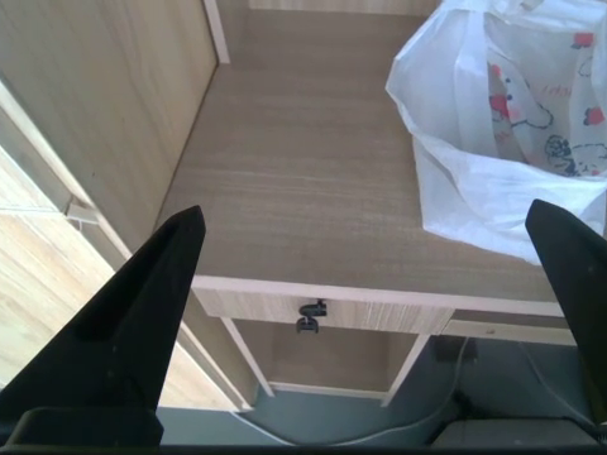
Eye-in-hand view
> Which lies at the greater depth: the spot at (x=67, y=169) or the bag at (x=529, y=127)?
The bag at (x=529, y=127)
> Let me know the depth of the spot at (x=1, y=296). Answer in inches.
17.8 in
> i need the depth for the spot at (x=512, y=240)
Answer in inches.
13.8 in
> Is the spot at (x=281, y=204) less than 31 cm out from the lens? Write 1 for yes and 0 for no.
0
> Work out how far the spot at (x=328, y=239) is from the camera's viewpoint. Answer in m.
0.411 m
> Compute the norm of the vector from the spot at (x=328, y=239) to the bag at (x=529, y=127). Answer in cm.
28.1 cm
